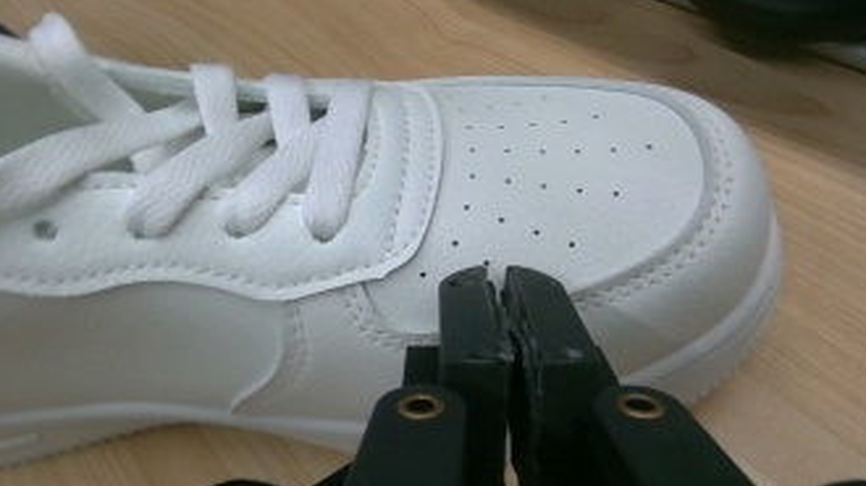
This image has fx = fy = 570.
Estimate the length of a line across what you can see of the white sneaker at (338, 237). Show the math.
Physical size ≈ 8.2 cm
Edges: (338, 82), (338, 445)
Size in pixels = 445 − 82 = 363 px
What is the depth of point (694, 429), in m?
0.066
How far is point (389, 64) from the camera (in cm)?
24.5
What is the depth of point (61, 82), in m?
0.129
